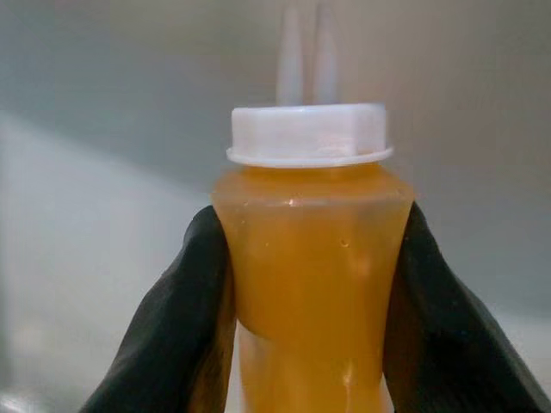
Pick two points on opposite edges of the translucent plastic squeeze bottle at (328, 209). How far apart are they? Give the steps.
Physical size ≈ 4.0 cm
Edge pixels: (216, 209), (409, 209)
Size in pixels = 409 − 216 = 193 px
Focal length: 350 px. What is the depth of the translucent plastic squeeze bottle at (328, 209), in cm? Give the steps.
Depth = focal length × physical size / size in pixels = 350 × 4.0 / 193 = 7.3 cm
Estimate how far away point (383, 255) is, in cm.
6.5
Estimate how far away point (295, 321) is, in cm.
6.8
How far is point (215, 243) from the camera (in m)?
0.069
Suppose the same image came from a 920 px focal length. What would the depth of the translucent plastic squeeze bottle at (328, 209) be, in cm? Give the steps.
Depth = focal length × physical size / size in pixels = 920 × 4.0 / 193 = 19.1 cm
